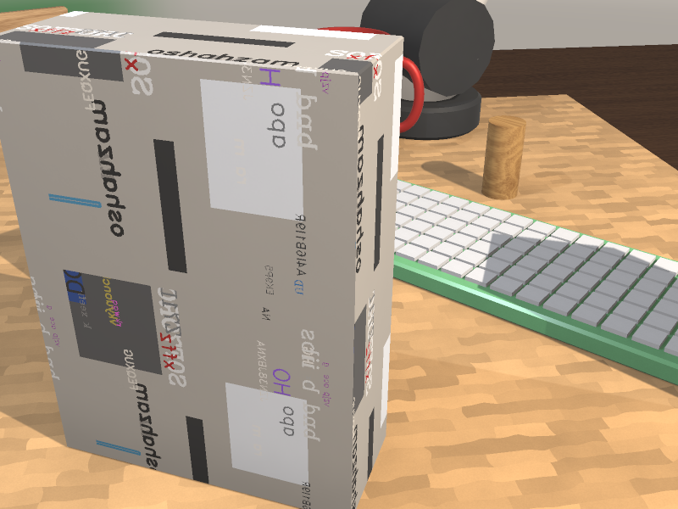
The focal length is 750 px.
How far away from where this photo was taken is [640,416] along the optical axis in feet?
1.35

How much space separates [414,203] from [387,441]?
266mm

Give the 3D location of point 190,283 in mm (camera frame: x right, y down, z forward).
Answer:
(-61, 12, 311)

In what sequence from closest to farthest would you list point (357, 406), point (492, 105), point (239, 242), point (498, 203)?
point (239, 242)
point (357, 406)
point (498, 203)
point (492, 105)

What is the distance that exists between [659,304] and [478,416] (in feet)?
0.52

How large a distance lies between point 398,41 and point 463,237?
28.9cm

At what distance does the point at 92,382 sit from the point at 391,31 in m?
0.54

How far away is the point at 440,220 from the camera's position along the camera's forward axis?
59.0 cm

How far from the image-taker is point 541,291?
49.4 centimetres

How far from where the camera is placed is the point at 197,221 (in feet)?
0.97

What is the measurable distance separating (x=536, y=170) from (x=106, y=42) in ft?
1.71

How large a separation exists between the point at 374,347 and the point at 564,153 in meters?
0.50

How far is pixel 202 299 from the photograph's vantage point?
31.3 centimetres

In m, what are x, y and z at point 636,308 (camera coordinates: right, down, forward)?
(0.189, 0.034, 0.477)

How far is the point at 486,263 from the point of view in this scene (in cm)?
52.7

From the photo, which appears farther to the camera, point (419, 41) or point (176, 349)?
point (419, 41)

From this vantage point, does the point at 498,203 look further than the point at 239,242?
Yes

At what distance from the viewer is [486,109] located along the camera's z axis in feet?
2.95

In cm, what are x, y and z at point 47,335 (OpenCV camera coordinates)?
(-13.7, 3.8, 35.4)

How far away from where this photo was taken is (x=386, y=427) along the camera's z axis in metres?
0.40

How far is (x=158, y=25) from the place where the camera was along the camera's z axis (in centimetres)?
31.3

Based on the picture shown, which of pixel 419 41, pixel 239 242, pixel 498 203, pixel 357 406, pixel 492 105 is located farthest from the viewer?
pixel 492 105

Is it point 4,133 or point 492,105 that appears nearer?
point 4,133
